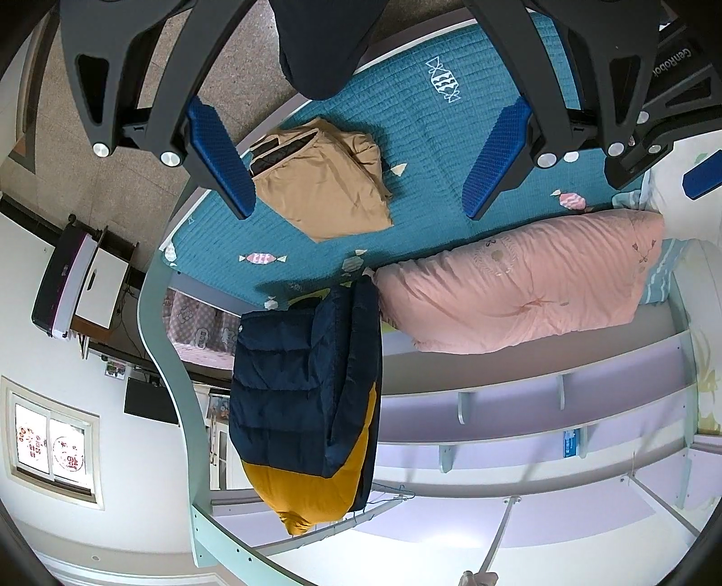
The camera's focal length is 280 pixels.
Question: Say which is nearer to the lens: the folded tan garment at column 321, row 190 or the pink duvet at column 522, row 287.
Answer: the folded tan garment

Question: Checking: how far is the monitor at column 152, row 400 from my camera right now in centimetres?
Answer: roughly 159.7 cm

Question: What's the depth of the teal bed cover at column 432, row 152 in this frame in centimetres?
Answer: roughly 52.2 cm

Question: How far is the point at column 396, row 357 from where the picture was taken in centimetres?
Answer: roughly 147.4 cm

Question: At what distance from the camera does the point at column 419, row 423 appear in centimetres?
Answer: roughly 127.2 cm

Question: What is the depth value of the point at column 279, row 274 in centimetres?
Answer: roughly 98.3 cm

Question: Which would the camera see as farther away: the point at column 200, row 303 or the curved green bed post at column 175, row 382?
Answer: the point at column 200, row 303

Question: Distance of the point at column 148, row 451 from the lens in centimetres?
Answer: roughly 148.9 cm

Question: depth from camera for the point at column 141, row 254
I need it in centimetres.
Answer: roughly 153.1 cm

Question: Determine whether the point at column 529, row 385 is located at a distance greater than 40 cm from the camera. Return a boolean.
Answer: true

